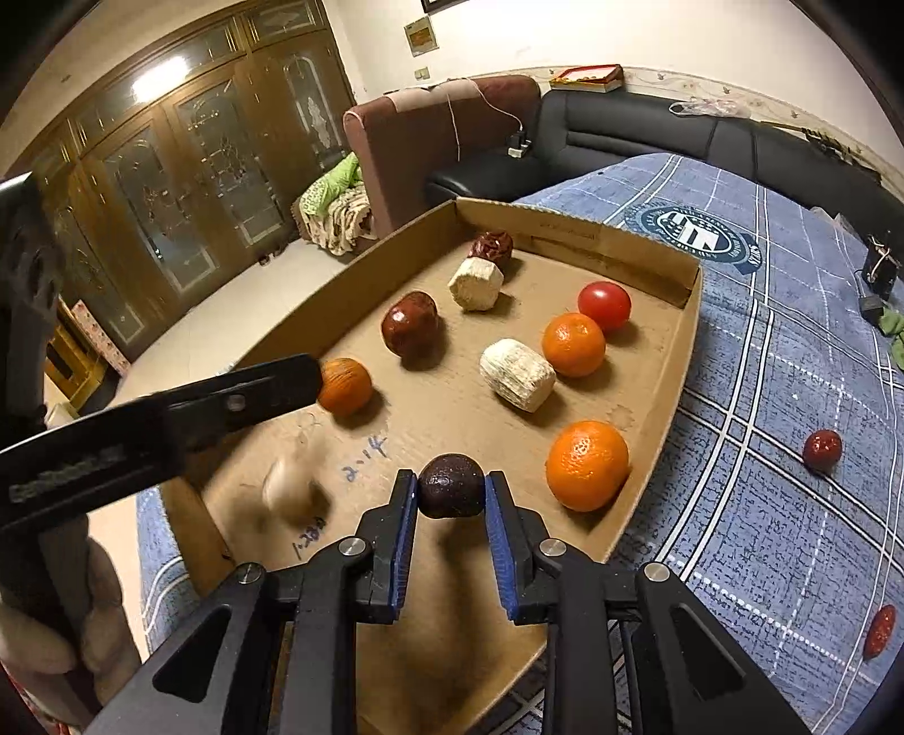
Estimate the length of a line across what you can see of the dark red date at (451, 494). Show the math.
Real size ≈ 2.3 cm
Opposite edges: (450, 453), (452, 518)
Size in the image = √((452 - 450)² + (518 - 453)²) = 65 px
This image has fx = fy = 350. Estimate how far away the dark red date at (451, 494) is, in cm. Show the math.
Distance = focal length × real size / size in the image = 350 × 2.3 / 65 = 12.4 cm
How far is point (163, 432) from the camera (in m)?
0.055
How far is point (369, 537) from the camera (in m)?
0.083
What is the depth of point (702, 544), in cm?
10.8
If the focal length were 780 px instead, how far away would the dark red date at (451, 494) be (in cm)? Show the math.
Distance = focal length × real size / size in the image = 780 × 2.3 / 65 = 27.6 cm
